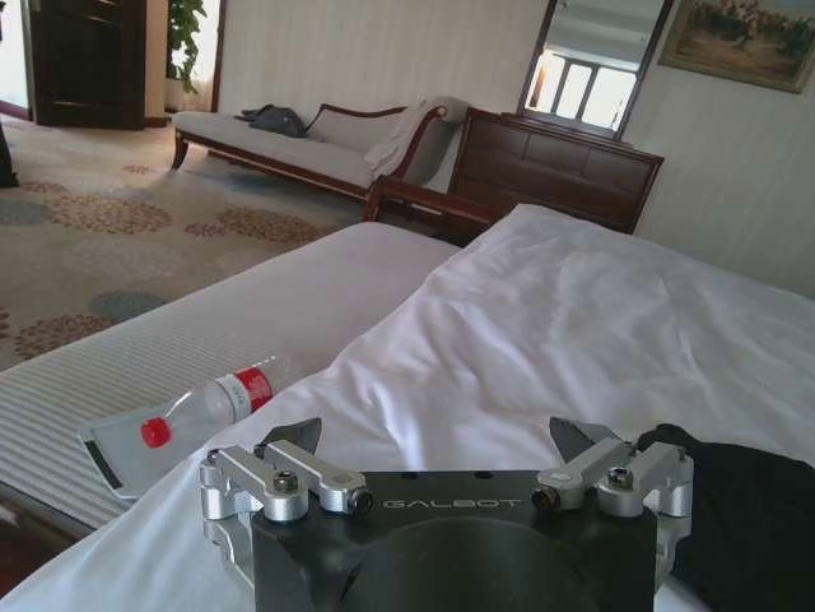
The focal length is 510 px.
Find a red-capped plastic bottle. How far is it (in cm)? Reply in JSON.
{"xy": [224, 400], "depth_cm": 59.4}
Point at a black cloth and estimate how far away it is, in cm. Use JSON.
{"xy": [745, 557], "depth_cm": 37.5}
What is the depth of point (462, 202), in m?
1.724
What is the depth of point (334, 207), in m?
3.447
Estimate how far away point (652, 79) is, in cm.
304.9
